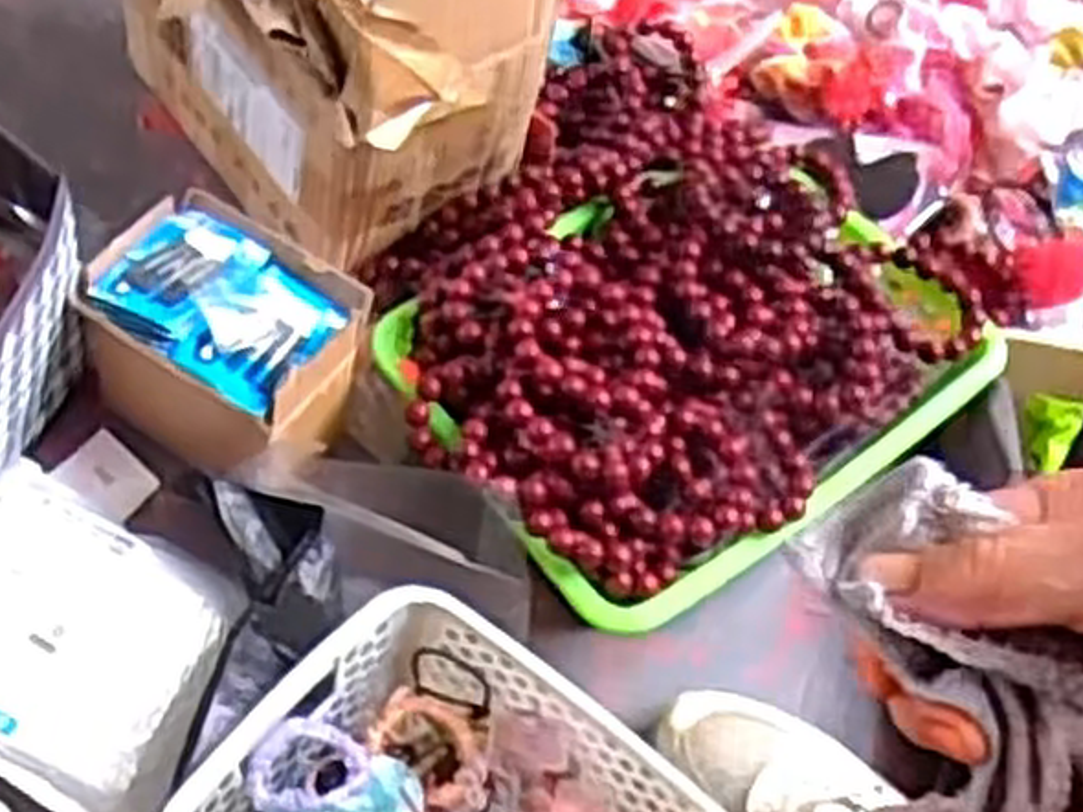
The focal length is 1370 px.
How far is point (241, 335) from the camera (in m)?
0.73
